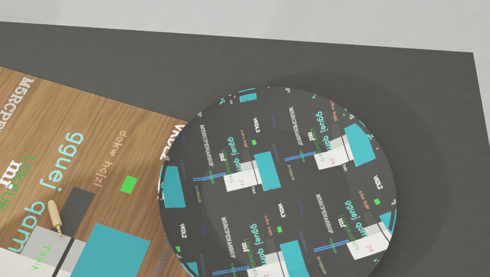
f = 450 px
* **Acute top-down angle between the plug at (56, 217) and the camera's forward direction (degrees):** 25 degrees
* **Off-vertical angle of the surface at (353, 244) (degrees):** 60 degrees
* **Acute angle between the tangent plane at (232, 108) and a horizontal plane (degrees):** 35 degrees
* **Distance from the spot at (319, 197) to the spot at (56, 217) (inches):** 12.6 in
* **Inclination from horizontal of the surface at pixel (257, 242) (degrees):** 0 degrees
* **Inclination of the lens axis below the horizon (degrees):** 63 degrees
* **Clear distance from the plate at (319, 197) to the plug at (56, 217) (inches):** 4.9 in
